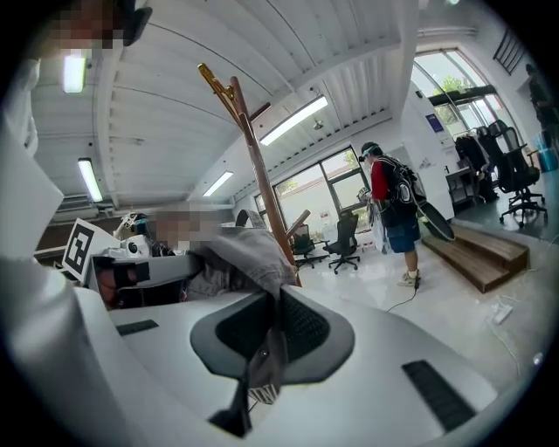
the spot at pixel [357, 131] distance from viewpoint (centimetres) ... 246.8
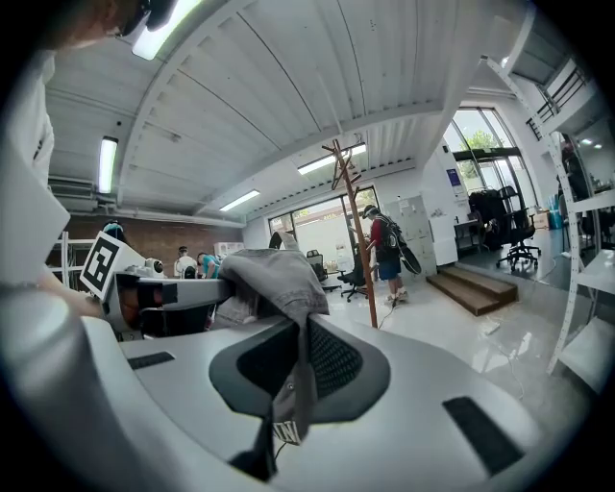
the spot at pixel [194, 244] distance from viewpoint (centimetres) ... 336.4
